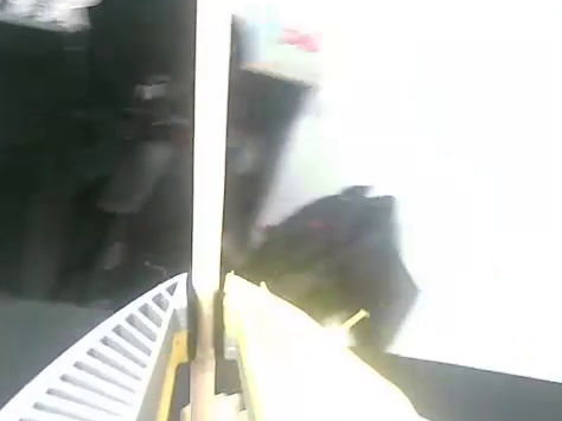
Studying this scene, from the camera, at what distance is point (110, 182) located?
72.1 cm

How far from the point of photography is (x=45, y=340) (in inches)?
18.43

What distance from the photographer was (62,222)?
71.3 cm

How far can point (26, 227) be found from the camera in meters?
0.699

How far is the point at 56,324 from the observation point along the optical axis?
487mm

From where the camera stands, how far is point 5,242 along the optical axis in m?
0.695

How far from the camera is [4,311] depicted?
481mm

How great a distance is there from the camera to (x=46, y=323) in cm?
48.5

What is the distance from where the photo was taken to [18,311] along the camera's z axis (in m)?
0.485
